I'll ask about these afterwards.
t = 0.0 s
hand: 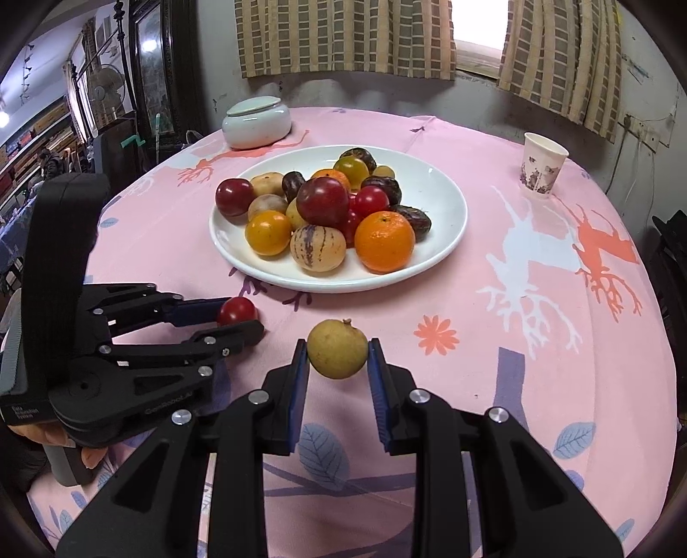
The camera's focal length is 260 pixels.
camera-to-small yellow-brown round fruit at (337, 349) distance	107 mm
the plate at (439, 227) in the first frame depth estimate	239 mm
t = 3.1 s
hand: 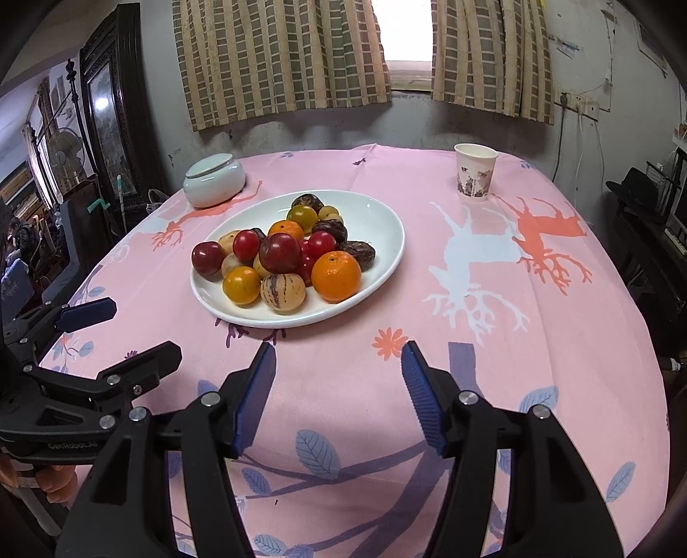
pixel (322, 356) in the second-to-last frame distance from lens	108 mm
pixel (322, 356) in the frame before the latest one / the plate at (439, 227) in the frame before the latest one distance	186 mm
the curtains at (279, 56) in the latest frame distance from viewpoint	688 mm
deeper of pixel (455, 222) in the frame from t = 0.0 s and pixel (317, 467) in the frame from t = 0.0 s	pixel (455, 222) in the frame from t = 0.0 s
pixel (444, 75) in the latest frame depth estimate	632 mm
